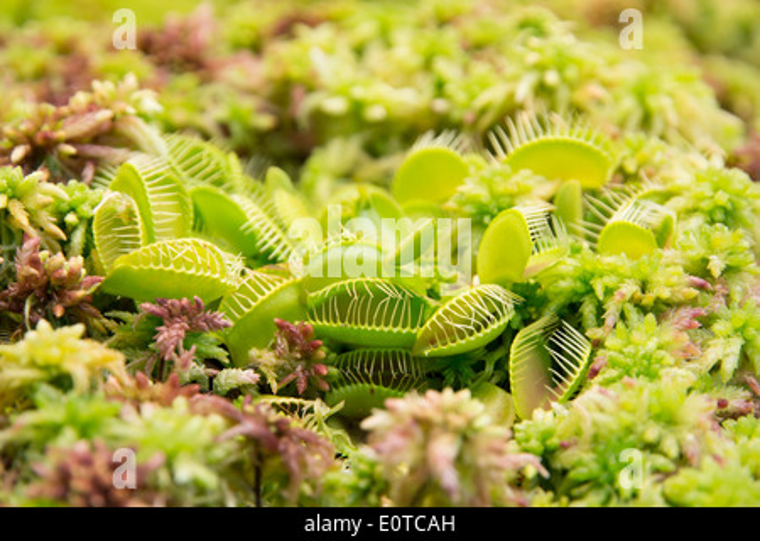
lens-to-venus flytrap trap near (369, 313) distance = 8 in
